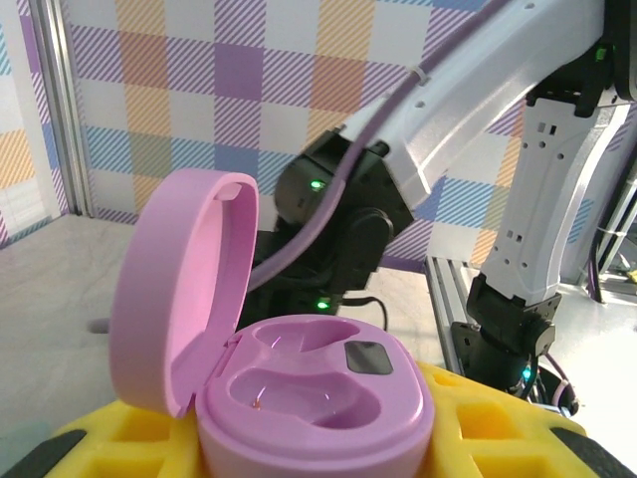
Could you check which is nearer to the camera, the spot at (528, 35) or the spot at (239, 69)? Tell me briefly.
Pretty sure it's the spot at (528, 35).
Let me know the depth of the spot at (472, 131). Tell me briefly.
Estimated at 0.253 metres.
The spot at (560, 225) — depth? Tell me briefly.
Somewhere near 0.365 metres.
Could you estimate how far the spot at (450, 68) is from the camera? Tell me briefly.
Somewhere near 0.241 metres.
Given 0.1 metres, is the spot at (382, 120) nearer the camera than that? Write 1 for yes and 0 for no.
0
